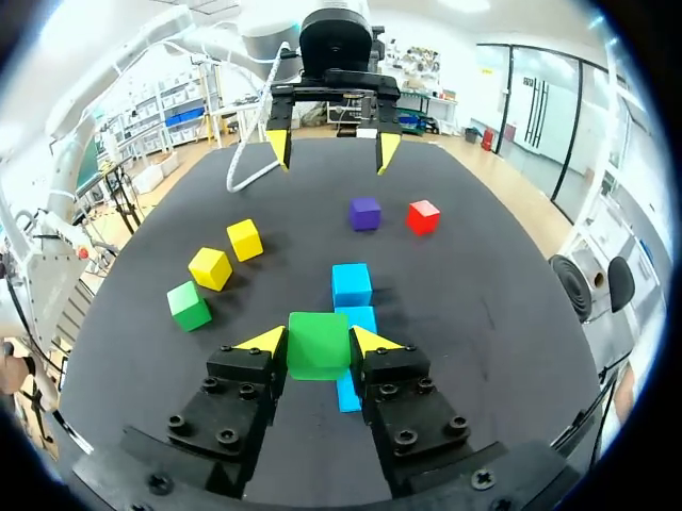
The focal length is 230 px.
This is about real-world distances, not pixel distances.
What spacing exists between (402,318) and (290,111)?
225mm

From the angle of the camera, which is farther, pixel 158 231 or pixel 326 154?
pixel 326 154

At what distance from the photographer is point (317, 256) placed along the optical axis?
246 mm

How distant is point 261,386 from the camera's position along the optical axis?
6.1 centimetres

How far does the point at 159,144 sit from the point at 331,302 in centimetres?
523.8

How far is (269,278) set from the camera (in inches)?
8.79

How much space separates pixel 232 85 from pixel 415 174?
14.227 feet

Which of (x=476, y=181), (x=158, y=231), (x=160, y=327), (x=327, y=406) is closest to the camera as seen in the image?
(x=327, y=406)

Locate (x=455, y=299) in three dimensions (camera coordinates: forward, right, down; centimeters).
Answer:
(19.6, 13.0, 5.3)

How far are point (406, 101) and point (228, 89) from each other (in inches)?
129.49

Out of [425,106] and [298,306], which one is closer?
[298,306]

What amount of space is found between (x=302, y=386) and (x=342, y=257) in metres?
0.14

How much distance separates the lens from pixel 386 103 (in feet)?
0.62

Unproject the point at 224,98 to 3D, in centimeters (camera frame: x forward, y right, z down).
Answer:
(321.3, -190.4, -278.8)

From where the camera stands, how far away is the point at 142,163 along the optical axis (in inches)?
120.13

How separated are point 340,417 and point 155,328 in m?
0.19

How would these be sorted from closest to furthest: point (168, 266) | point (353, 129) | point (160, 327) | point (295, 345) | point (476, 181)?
point (295, 345) → point (160, 327) → point (168, 266) → point (476, 181) → point (353, 129)

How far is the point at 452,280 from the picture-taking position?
0.21 meters

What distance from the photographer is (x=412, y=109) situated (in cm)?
340.0

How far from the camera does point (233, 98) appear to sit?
3232 mm

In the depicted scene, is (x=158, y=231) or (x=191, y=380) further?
(x=158, y=231)

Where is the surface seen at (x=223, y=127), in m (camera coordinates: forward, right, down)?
(3.229, -1.796, -2.102)

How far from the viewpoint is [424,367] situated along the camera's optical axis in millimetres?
64
